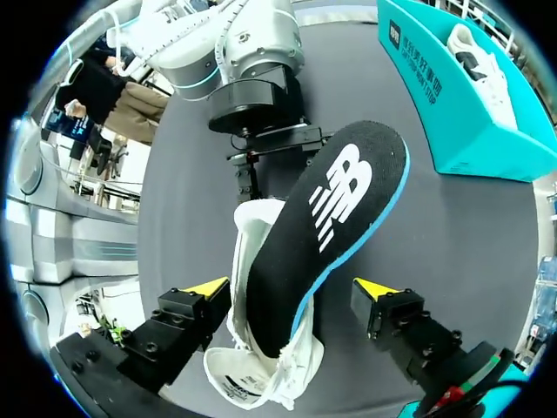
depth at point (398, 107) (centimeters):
22
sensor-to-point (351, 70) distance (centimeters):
25
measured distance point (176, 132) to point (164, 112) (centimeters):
18
